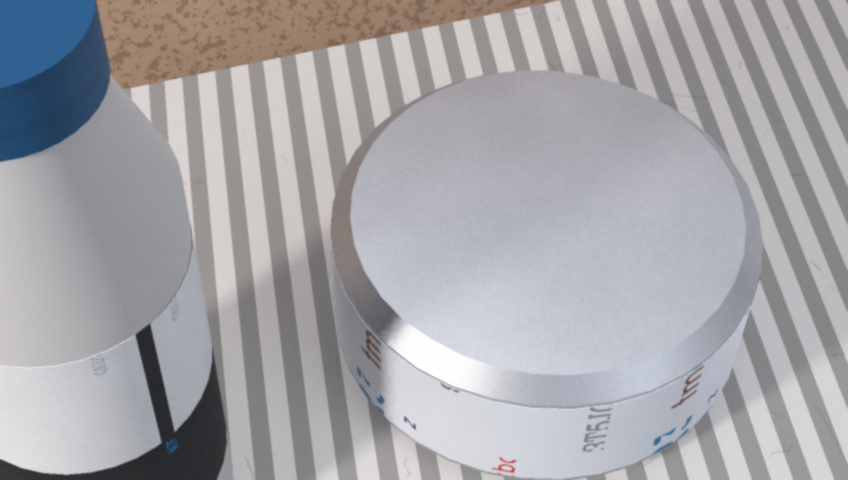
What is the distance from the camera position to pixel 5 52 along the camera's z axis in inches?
7.46

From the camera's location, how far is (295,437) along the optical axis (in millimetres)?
299

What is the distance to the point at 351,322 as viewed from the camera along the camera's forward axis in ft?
0.943

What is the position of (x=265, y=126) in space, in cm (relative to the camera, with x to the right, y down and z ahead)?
(-3.7, -2.7, 35.2)

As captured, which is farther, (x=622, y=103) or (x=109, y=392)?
(x=622, y=103)

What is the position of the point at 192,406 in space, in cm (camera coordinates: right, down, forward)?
(-3.9, 2.8, 25.1)

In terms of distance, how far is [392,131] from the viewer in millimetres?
303

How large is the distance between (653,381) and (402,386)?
47 mm

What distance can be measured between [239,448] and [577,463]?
67 millimetres

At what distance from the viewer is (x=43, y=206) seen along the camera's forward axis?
0.202m

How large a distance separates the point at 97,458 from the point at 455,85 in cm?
11.4

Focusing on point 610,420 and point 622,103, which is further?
point 622,103

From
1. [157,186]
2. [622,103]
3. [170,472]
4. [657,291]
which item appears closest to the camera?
[157,186]

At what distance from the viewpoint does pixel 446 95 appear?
1.017ft

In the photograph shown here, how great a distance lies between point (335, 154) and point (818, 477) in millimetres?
130

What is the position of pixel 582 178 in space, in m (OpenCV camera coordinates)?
(0.031, -0.012, 0.296)

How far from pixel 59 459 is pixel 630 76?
18.1 cm

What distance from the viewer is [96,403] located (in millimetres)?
230

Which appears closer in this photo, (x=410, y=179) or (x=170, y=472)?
(x=170, y=472)

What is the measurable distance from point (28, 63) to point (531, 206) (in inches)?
4.97

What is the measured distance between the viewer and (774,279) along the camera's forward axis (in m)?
0.325

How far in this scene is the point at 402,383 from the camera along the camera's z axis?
281 millimetres

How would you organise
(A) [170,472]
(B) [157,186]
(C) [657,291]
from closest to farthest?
(B) [157,186] < (A) [170,472] < (C) [657,291]
